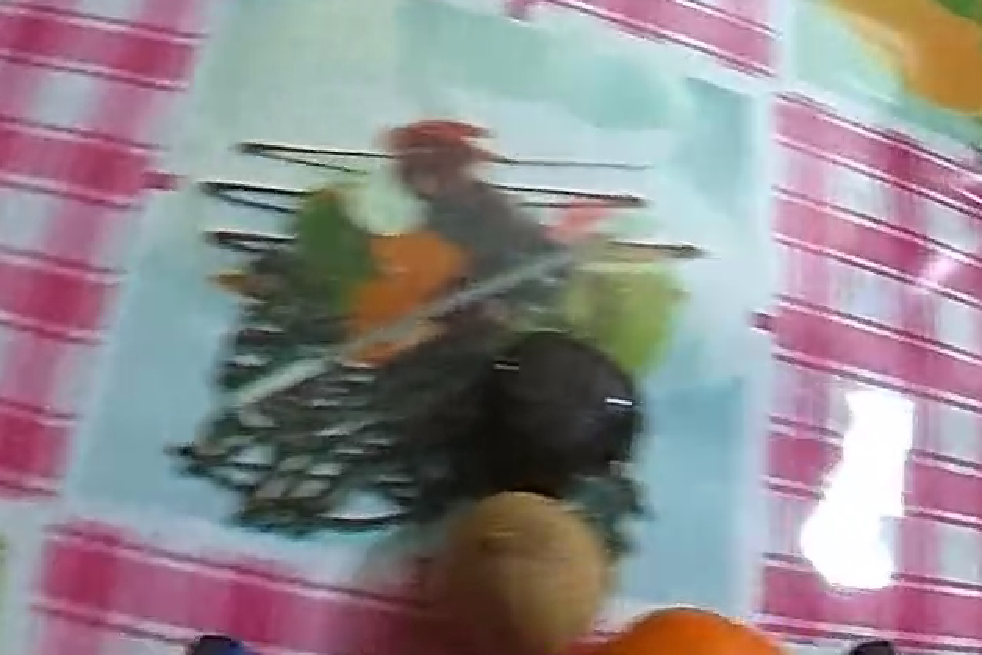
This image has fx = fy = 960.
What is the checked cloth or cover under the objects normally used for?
It is normally used to cover and protect a table.

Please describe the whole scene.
A blurry view looks down on a pink and white checked surface with a printed picture of a basket of fruit or vegetables. A dark, shiny round object and a brown round object sit near the lower middle, with part of a bright orange round object at the bottom edge. A bright white reflection shows on the right.

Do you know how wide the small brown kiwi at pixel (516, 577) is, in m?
0.026

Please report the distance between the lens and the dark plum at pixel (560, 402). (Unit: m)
0.151

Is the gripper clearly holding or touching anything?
It can't be told for sure, since only dark tips show at the bottom edge and no clear contact is visible.

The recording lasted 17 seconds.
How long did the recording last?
17 seconds

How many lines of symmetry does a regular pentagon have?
A regular pentagon has five lines of symmetry.

